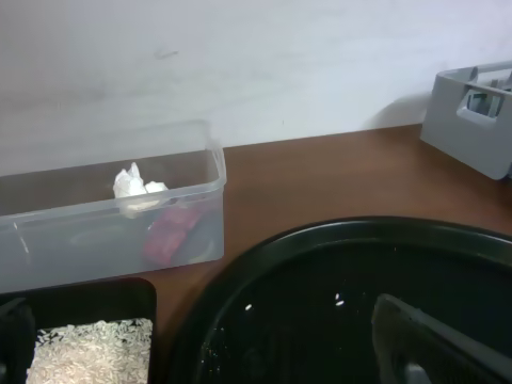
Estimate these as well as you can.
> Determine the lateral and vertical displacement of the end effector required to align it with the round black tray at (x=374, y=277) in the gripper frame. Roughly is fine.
16cm right, 14cm down
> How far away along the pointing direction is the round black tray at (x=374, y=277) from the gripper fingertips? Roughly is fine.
Roughly 18cm
